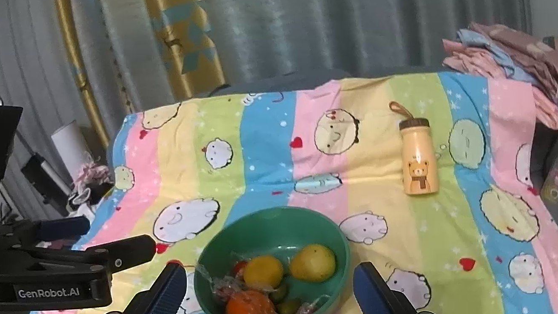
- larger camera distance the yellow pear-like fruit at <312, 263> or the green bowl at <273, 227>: green bowl
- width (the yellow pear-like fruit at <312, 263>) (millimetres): 66
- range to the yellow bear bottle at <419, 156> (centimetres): 41.6
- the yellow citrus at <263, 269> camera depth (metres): 0.353
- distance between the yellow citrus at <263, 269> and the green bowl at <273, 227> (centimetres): 8.1
